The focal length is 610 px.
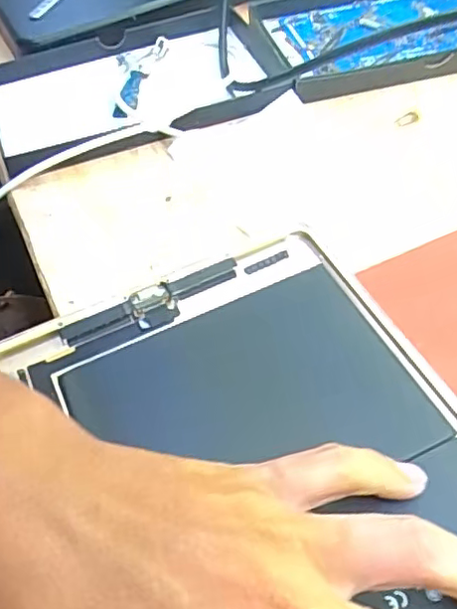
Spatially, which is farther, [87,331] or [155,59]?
[155,59]

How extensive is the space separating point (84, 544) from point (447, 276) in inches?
7.60

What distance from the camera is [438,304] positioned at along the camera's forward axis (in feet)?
0.86

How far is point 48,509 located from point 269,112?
0.28 meters

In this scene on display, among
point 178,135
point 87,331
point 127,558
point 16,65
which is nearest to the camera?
point 127,558

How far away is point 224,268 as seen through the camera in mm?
278

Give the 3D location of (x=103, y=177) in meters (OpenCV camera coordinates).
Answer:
(-0.073, -0.074, 0.347)

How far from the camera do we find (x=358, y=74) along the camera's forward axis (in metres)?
0.35

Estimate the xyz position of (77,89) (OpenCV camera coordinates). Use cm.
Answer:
(-10.6, -15.1, 41.5)

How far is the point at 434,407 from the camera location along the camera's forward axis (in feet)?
0.77

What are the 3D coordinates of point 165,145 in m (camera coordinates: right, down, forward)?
(-0.036, -0.092, 0.345)

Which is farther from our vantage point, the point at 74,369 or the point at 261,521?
the point at 74,369

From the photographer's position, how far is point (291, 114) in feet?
1.19

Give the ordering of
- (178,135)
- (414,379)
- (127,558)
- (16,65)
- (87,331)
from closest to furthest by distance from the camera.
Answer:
(127,558)
(414,379)
(87,331)
(178,135)
(16,65)

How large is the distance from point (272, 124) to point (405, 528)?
10.21 inches

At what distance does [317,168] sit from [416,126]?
6.0cm

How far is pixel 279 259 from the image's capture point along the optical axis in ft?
0.93

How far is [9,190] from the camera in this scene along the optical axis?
338mm

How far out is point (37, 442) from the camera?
16.5 centimetres

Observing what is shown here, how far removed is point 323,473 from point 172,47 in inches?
12.41

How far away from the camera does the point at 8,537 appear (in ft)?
0.48

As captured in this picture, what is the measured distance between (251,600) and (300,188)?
0.27 meters

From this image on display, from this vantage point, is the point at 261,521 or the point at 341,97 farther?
the point at 341,97
